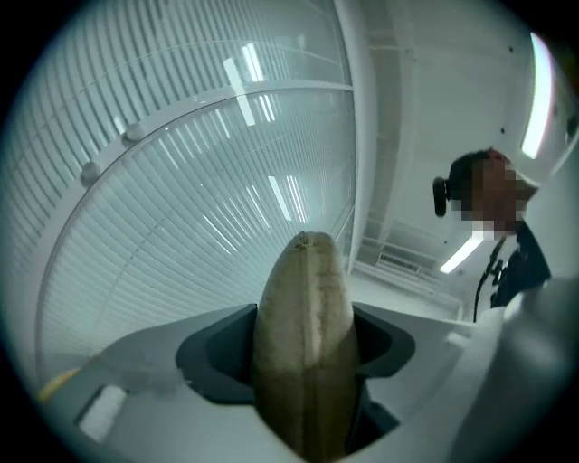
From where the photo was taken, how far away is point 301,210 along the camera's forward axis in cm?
66.4

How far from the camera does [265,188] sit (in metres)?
0.445

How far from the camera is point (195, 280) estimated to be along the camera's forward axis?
33.1cm

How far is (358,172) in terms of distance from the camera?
3.840 feet

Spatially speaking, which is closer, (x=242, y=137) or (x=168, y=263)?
(x=168, y=263)

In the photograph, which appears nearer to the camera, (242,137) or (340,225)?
(242,137)

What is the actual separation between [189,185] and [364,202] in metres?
2.046

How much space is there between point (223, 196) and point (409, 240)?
3273 mm

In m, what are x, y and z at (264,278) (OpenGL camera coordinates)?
(-0.126, -0.204, -0.581)

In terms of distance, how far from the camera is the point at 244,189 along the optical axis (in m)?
0.384

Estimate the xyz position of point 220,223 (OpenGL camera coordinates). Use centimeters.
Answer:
(-20.4, 2.6, -35.5)

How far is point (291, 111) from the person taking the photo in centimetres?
40.7

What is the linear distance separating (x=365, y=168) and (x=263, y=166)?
4.607 ft

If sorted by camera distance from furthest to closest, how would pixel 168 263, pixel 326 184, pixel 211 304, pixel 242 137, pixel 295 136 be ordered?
pixel 326 184
pixel 295 136
pixel 211 304
pixel 242 137
pixel 168 263

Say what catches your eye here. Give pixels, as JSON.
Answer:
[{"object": "case", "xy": [306, 343]}]

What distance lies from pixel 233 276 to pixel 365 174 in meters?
1.635

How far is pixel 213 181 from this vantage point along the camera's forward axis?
0.304 m

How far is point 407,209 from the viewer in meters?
1.950
